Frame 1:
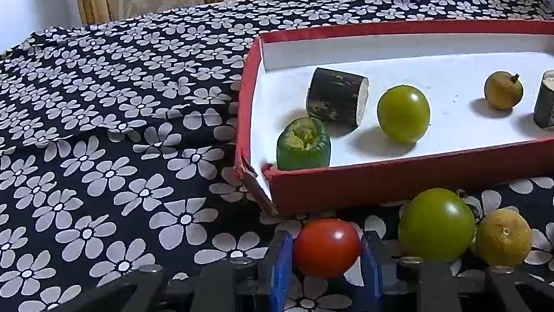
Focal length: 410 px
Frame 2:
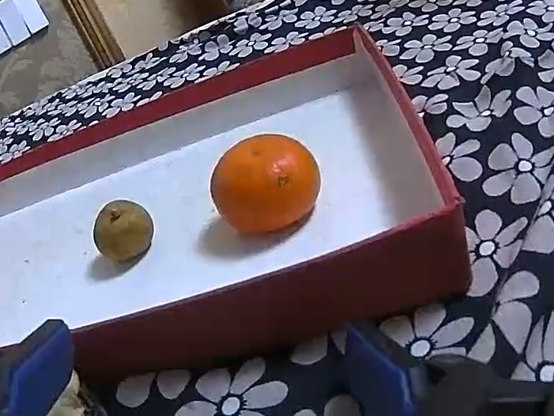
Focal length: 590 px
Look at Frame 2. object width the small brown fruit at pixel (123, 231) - 0.028 metres
